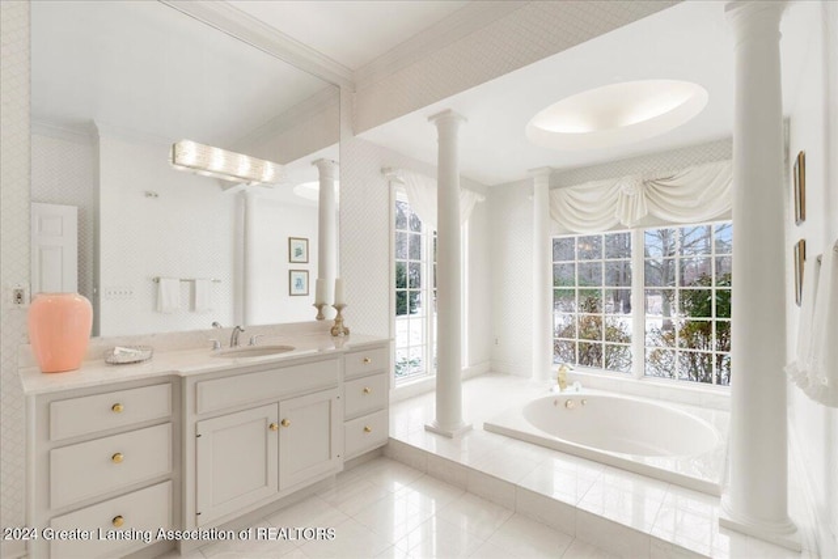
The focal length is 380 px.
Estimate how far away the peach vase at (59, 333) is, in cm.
159.5
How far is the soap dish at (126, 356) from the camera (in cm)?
183.4
